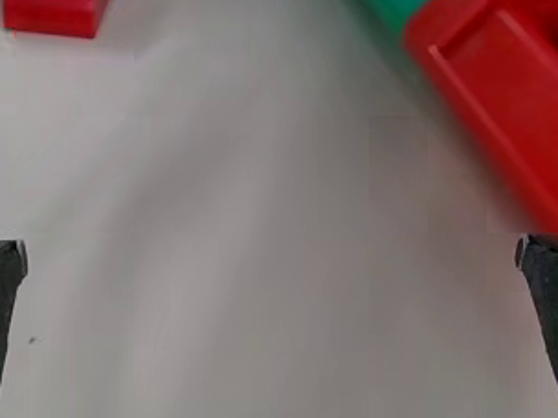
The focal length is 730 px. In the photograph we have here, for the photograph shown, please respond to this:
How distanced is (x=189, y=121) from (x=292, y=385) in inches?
3.66

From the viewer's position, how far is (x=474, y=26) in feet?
0.66

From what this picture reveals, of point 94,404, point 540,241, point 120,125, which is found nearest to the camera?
point 540,241

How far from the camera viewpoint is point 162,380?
169 mm

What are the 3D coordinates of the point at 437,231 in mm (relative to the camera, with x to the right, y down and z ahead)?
(43, 6, 200)

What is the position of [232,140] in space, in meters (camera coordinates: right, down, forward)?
(-0.014, -0.021, 0.221)

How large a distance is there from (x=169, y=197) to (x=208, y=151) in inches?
0.82

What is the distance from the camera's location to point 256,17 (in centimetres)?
26.1

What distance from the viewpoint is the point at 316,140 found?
0.728 feet

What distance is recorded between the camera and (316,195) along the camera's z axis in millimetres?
208

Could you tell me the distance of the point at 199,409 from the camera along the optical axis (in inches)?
6.51

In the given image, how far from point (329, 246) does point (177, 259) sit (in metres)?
0.04

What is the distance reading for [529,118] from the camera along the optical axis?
0.19 m

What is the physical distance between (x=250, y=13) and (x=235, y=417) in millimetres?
153

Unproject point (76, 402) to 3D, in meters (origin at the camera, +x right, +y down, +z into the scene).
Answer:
(-0.046, 0.044, 0.164)

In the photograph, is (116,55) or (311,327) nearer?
(311,327)

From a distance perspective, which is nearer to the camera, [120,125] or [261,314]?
[261,314]

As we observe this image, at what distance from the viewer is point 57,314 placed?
7.03 inches

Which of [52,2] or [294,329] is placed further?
[52,2]

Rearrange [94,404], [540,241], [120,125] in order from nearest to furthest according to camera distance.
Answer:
[540,241] → [94,404] → [120,125]

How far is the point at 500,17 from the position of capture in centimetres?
19.5

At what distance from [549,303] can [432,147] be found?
12.6cm
